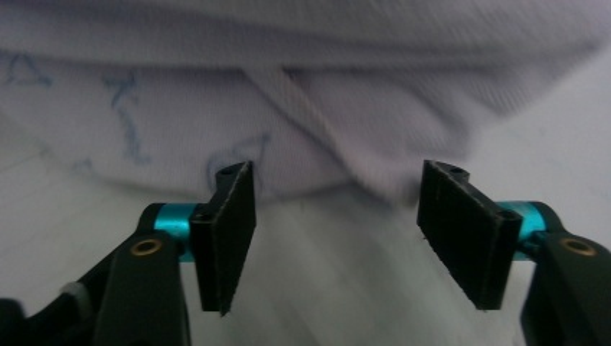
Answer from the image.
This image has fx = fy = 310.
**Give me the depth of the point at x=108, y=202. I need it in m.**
around 0.12m

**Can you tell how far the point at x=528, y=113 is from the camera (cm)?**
around 15cm

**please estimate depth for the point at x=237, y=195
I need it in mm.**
around 78mm

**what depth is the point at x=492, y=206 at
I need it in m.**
around 0.07m

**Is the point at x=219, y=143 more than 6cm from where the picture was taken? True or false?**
true

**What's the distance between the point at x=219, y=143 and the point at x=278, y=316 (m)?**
around 0.06m

